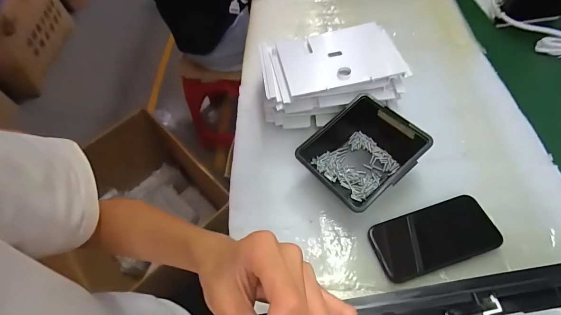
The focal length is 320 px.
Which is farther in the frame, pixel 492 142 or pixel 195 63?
pixel 195 63

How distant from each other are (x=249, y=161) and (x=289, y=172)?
6.9cm

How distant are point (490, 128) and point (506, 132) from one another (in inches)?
0.86

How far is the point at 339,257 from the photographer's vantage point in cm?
39.4

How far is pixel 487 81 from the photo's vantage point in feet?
1.751

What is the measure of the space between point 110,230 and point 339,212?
0.285 meters

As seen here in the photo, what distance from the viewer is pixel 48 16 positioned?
1772mm

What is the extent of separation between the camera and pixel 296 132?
1.628 feet

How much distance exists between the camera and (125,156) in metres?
1.280

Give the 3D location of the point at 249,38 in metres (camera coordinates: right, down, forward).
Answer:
(-0.064, -0.246, 0.650)

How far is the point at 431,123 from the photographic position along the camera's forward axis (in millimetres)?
492

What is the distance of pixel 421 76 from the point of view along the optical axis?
1.760 feet

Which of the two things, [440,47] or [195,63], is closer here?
[440,47]

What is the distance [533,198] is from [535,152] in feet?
0.247

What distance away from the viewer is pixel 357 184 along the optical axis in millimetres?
442

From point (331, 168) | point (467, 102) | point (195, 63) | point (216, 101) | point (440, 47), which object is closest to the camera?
point (331, 168)

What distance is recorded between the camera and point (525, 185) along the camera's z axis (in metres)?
0.423

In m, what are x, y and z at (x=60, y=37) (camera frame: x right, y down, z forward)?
(-1.268, -0.692, 1.816)

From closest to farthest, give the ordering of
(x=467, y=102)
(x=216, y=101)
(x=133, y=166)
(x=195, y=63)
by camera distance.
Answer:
(x=467, y=102), (x=195, y=63), (x=133, y=166), (x=216, y=101)

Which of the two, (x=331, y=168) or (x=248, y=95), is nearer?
(x=331, y=168)

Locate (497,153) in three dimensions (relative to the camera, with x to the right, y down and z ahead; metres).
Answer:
(0.312, -0.005, 0.455)

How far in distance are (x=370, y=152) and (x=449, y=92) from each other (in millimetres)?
188

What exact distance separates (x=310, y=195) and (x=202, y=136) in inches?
46.72
